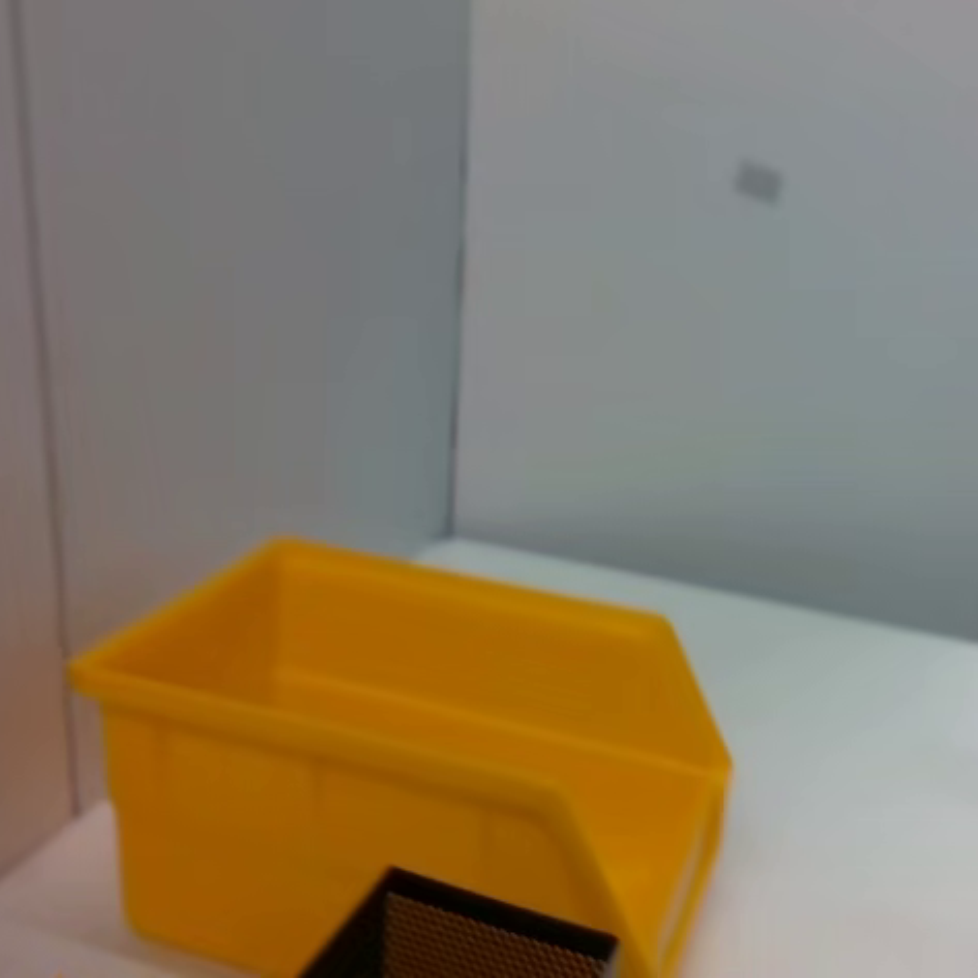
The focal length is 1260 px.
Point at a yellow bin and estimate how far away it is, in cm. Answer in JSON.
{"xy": [489, 786], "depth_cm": 40.8}
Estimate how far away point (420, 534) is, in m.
0.890
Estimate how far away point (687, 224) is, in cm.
86.0
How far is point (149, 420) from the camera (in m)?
0.571
